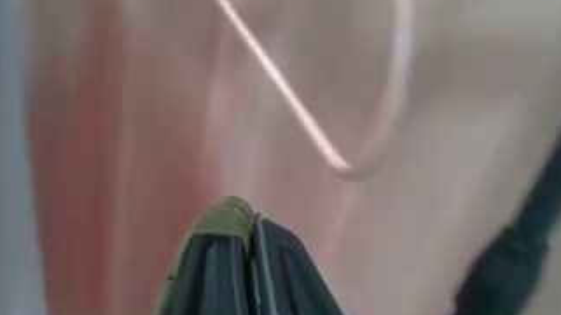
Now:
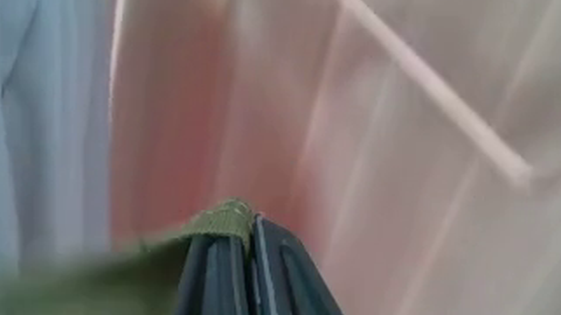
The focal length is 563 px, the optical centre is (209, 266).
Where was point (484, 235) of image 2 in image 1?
[384, 209]
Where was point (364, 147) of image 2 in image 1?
[262, 128]
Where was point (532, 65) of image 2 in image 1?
[414, 38]
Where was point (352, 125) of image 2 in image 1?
[248, 106]
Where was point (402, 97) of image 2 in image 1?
[295, 75]
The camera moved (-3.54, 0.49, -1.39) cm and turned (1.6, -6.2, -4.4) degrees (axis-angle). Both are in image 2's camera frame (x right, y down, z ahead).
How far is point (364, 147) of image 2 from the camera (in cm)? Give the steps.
Same point in image 1: (262, 128)
Lens distortion: small
Without the rotation = (262, 128) rotated by (-1.6, 6.2, 4.4) degrees = (334, 149)
Shift in x = 334 − 364 = -30 px
Pixels from centre = 334 − 209 = 125 px
Depth = (focal length × move right − pixels from centre × move ahead) / shift = (563 × (-3.54) − 125 × (-1.39)) / (-30) = (-1993.02 − (-173.75)) / (-30) = -1819.27 / (-30) = 60.6 cm
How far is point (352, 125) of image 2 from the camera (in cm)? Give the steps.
Same point in image 1: (248, 106)
Lens distortion: small
Without the rotation = (248, 106) rotated by (-1.6, 6.2, 4.4) degrees = (321, 126)
Shift in x = 321 − 352 = -31 px
Pixels from centre = 321 − 209 = 112 px
Depth = (focal length × move right − pixels from centre × move ahead) / shift = (563 × (-3.54) − 112 × (-1.39)) / (-31) = (-1993.02 − (-155.68)) / (-31) = -1837.34 / (-31) = 59.3 cm
